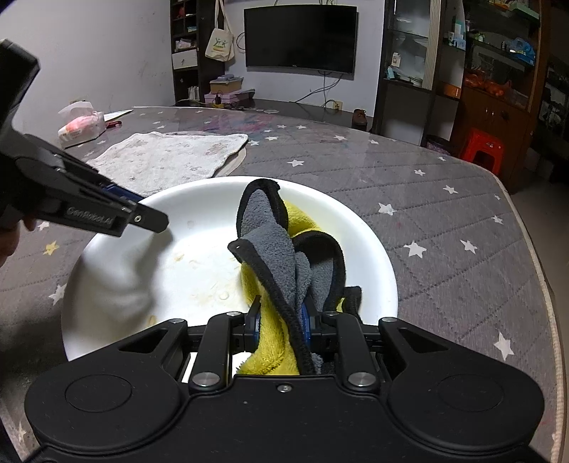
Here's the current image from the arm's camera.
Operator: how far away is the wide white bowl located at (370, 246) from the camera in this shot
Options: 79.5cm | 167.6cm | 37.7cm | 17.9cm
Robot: 17.9cm
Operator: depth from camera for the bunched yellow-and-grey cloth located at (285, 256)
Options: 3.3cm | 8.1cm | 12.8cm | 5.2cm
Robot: 12.8cm
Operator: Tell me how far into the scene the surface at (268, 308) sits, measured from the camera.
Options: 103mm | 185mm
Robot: 103mm
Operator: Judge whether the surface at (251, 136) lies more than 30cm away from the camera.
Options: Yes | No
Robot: Yes
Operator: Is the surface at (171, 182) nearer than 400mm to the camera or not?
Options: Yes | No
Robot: Yes
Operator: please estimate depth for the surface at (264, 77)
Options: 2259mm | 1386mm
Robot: 2259mm
